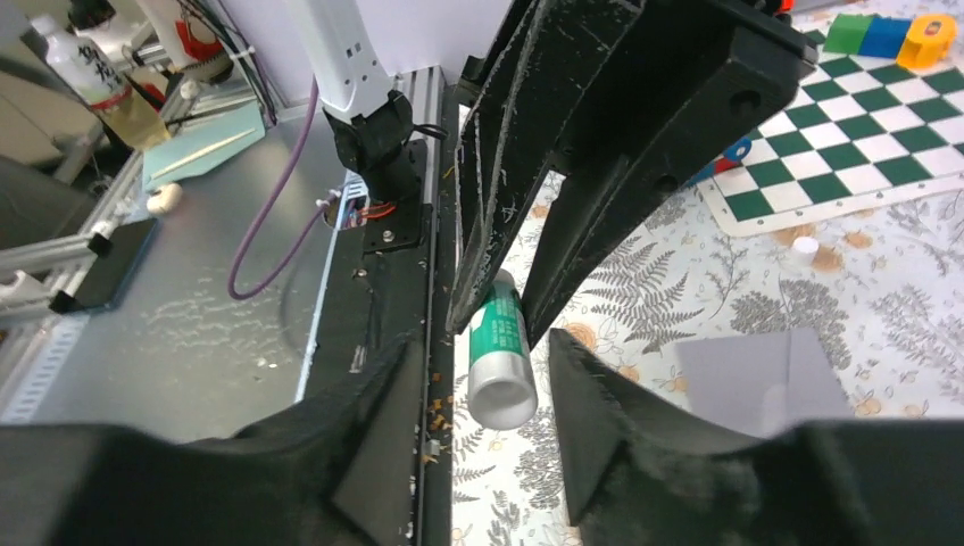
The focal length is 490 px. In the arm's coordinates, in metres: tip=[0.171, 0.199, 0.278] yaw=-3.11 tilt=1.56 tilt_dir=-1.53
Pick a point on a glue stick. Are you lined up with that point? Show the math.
Glue stick: at (504, 400)
Spot straight below the gripper: (576, 536)
Offset right in the image ≈ 0.006 m, ignoring height (the point only appears left of the landing spot because of the viewpoint)
Offset up in the image ≈ -0.020 m, ignoring height (the point only appears above the landing spot because of the viewpoint)
Image right, in the arm's axes = (cos(yaw), sin(yaw)) = (cos(-3.11), sin(-3.11)) = (-1.000, -0.032)
Image up, in the arm's axes = (-sin(yaw), cos(yaw)) = (0.032, -1.000)
Move = offset right × image right + offset up × image up = 0.006 × (-1.000, -0.032) + (-0.020) × (0.032, -1.000) = (-0.007, 0.020) m
New position = tip + move = (0.171, 0.199) + (-0.007, 0.020) = (0.164, 0.219) m
Length of the move = √((-0.007)² + 0.020²) = 0.021 m
Lined up (within 0.02 m)? 0.021 ≥ 0.02, so no
